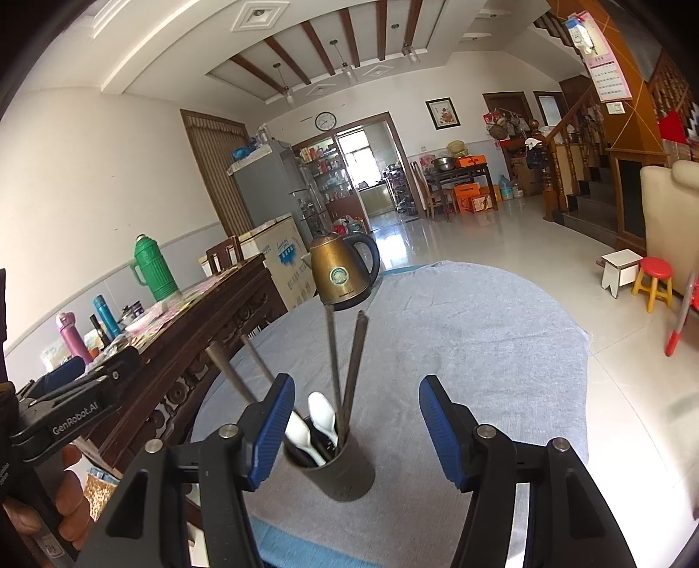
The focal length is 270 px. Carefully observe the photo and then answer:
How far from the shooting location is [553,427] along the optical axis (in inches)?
9.68

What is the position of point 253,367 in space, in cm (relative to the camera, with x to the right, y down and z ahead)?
(-26.7, 15.6, 66.4)

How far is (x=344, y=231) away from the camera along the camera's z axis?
170.24 inches

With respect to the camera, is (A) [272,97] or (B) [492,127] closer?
(A) [272,97]

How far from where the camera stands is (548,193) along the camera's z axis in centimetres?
229.8

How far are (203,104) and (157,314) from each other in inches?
122.24

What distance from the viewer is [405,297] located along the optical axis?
0.71 meters

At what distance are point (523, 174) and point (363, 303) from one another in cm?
466.7

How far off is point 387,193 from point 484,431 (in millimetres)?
5117

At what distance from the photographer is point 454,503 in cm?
22.6

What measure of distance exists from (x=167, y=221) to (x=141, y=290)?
68.2cm

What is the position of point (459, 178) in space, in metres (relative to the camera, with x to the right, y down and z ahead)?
(1.649, -2.035, 3.632)

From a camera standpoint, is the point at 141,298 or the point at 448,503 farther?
the point at 141,298

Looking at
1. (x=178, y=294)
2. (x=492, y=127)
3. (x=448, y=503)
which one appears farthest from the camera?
(x=492, y=127)

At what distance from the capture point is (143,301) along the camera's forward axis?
1.37 m

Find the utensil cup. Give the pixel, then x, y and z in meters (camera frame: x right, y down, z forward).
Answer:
(336, 474), at (-0.018, 0.175, 0.244)

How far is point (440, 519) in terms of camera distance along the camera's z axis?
0.703 feet

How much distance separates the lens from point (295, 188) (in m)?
2.97
